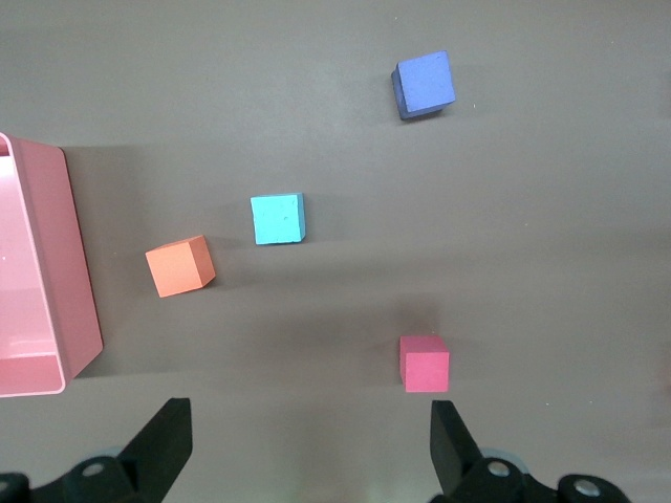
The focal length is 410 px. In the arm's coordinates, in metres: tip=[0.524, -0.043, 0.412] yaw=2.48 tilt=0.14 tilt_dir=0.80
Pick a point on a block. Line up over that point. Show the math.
Block: at (423, 79)
Going straight down, the gripper lands at: (335, 234)
Gap right in the image ≈ 0.107 m
Gap up in the image ≈ 0.193 m
Image right, in the arm's axes = (cos(yaw), sin(yaw)) = (cos(2.48), sin(2.48)) = (-0.789, 0.614)
Image up, in the arm's axes = (-sin(yaw), cos(yaw)) = (-0.614, -0.789)
Move = gap right * image right + gap up * image up = 0.107 * (-0.789, 0.614) + 0.193 * (-0.614, -0.789) = (-0.203, -0.087) m
New position = tip + move = (0.524, -0.043) + (-0.203, -0.087) = (0.321, -0.130) m
Length of the move = sqrt((-0.203)^2 + (-0.087)^2) = 0.221 m
Already lined up (within 0.02 m)? 0.221 >= 0.02, so no
